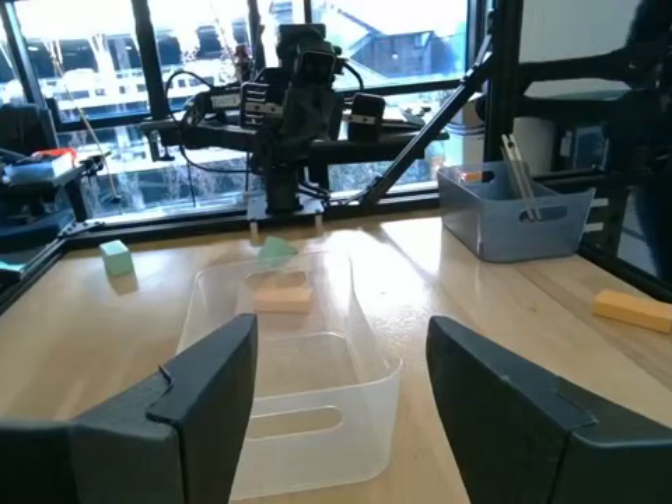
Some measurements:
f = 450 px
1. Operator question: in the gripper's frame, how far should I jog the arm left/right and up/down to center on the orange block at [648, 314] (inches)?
11.8 in right, 5.1 in down
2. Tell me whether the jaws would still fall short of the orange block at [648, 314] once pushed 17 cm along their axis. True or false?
True
